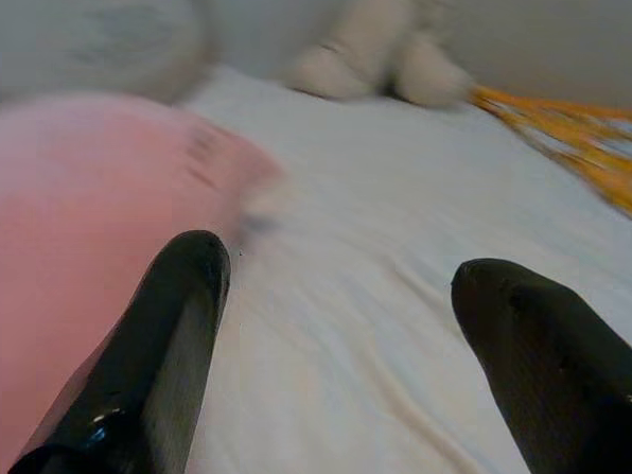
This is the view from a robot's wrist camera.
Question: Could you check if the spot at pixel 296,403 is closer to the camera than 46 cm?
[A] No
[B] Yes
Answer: B

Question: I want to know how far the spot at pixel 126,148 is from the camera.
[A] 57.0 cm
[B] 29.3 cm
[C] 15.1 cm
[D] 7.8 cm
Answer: B

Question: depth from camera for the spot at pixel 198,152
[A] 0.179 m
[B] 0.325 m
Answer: B

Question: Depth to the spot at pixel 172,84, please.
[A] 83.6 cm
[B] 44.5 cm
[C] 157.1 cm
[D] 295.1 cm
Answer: A

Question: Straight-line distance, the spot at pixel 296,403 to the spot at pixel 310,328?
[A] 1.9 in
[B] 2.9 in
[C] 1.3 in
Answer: B

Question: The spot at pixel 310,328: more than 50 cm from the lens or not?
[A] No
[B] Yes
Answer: A

